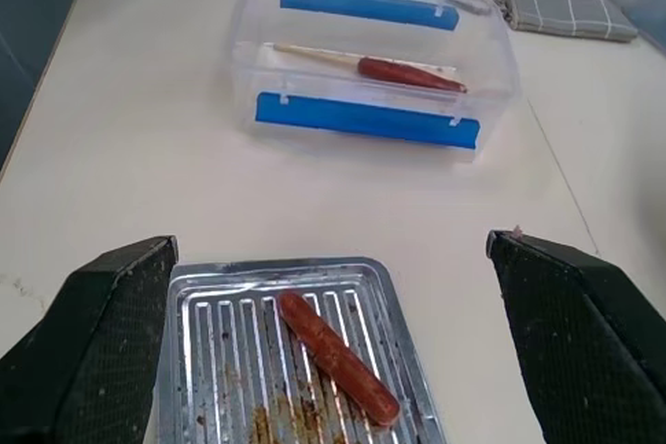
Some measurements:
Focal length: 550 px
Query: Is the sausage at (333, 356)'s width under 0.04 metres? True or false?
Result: True.
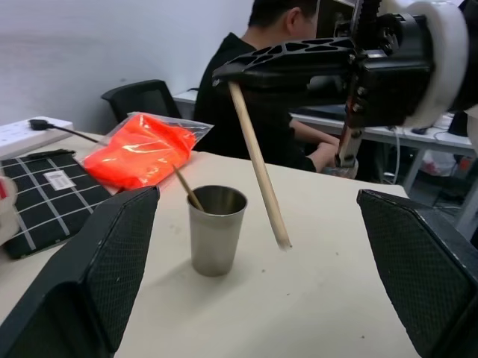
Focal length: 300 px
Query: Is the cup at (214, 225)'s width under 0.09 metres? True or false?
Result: True.
